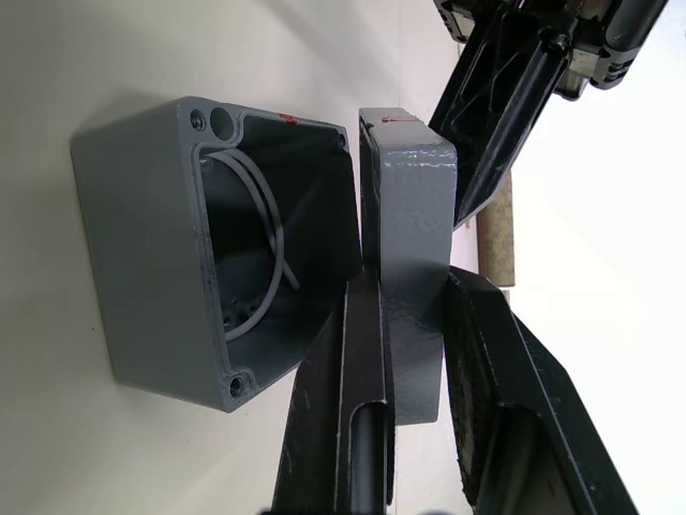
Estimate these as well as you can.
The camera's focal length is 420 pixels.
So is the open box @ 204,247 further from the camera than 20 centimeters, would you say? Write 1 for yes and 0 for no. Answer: 0
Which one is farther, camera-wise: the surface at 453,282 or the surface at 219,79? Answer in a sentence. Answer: The surface at 219,79 is farther.
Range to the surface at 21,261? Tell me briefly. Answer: Approximately 8.4 centimeters.
